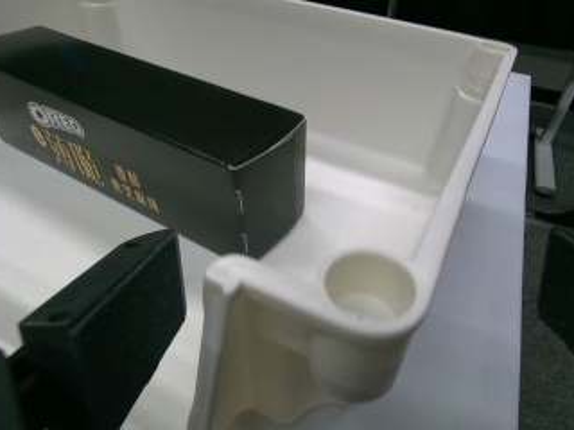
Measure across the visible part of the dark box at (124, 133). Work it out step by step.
True span ≈ 6.6 cm
Opposite edges: (105, 192), (148, 64)
Apparent span = √((148 - 105)² + (192 - 64)²) = 135 px
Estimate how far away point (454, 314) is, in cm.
16.4
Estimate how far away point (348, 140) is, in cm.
25.5
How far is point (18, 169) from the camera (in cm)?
21.3
